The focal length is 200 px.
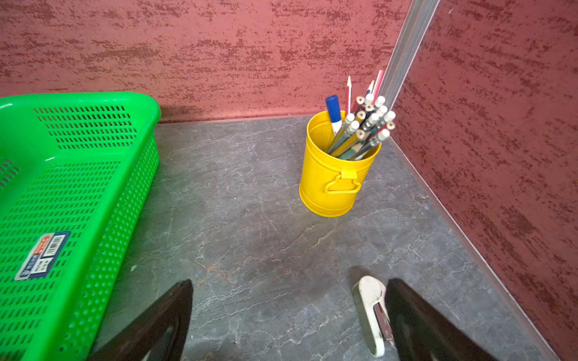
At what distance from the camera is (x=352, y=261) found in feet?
0.89

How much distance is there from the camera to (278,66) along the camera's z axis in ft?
1.40

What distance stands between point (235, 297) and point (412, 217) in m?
0.28

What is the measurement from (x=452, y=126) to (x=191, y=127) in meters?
0.50

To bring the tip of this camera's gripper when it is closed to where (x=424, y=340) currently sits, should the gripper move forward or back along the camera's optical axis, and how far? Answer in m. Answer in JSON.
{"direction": "back", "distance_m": 0.028}

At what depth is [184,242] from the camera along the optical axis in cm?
27.6

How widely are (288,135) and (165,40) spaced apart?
10.72 inches

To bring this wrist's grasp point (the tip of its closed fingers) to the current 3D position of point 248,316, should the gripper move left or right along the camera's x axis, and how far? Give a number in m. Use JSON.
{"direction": "left", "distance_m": 0.042}

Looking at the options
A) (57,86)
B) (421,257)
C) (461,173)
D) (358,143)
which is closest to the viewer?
(358,143)

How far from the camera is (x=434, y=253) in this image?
0.925ft

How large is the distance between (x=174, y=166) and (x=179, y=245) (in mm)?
146

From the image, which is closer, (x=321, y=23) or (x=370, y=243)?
(x=370, y=243)

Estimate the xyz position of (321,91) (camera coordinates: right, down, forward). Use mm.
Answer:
(88, -192, 486)

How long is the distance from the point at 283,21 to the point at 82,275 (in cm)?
43.0

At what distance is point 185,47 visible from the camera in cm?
37.3

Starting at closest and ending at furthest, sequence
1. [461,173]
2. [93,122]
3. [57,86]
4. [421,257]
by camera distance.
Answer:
[421,257] → [93,122] → [461,173] → [57,86]

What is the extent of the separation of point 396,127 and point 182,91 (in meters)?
0.50

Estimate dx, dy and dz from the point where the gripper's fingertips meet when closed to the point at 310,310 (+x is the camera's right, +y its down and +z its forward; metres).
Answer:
(0.029, 0.093, 0.140)

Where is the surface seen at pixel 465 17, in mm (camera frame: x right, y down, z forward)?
(290, -239, 325)

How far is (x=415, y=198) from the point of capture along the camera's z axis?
1.110ft

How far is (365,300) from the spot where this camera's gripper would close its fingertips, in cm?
16.8

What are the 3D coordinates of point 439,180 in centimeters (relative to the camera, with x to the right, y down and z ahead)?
(30.3, 0.6, 39.7)

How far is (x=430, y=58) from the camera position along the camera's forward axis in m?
0.39

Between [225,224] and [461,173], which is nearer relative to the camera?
[225,224]

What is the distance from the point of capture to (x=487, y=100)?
305mm

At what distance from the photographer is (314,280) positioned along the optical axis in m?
0.26

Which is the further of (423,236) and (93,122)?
(93,122)
